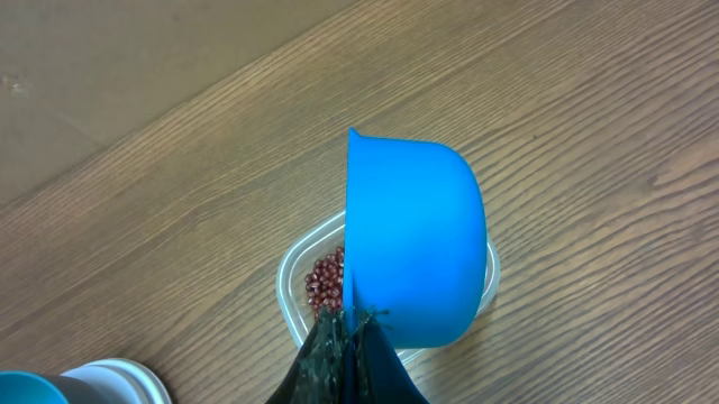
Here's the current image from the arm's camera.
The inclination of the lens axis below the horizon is 66 deg.
